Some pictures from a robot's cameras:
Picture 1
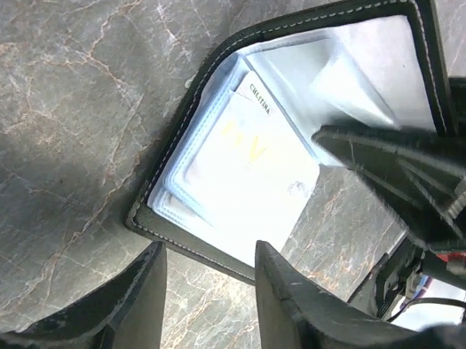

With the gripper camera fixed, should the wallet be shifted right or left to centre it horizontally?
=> left
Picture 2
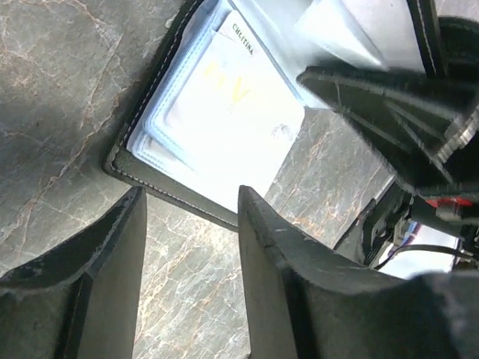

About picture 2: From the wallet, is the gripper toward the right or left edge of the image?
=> left
